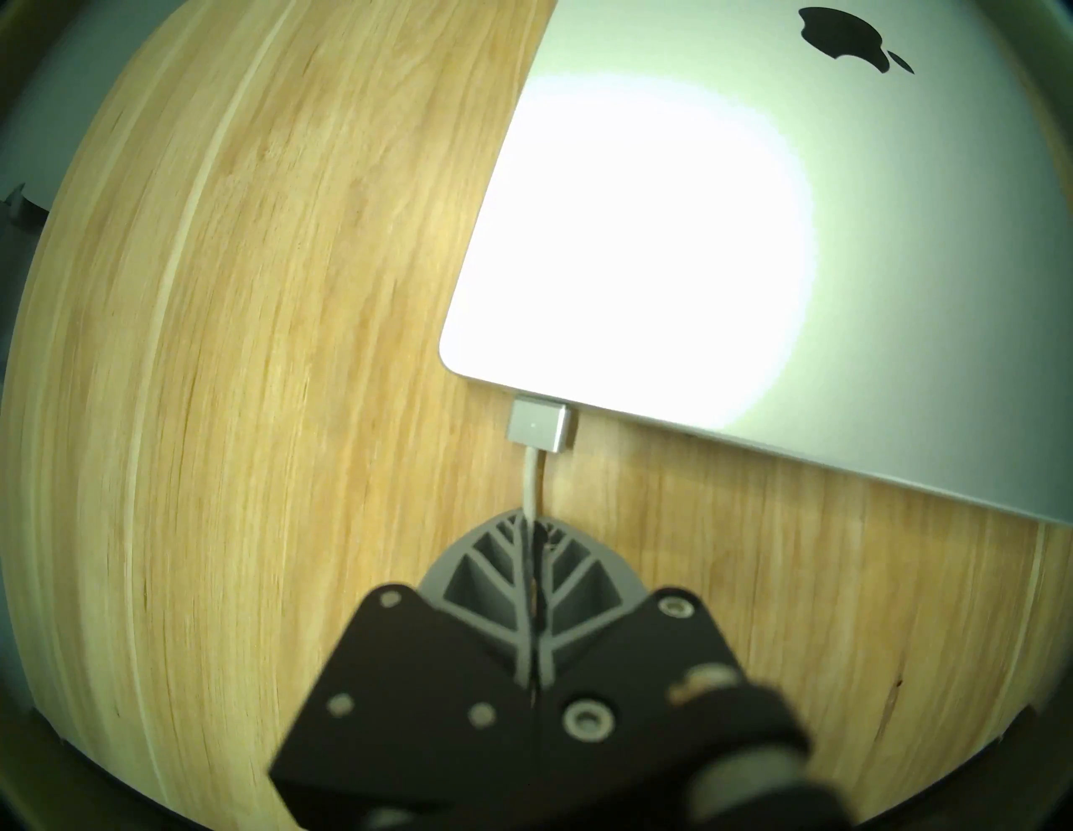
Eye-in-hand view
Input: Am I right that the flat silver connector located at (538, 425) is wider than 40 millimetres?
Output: No.
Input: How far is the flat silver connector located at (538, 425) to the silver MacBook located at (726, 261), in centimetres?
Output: That's roughly 6.7 centimetres.
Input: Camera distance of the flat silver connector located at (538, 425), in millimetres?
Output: That's 113 millimetres.
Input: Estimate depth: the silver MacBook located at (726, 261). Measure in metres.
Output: 0.104 metres or so.
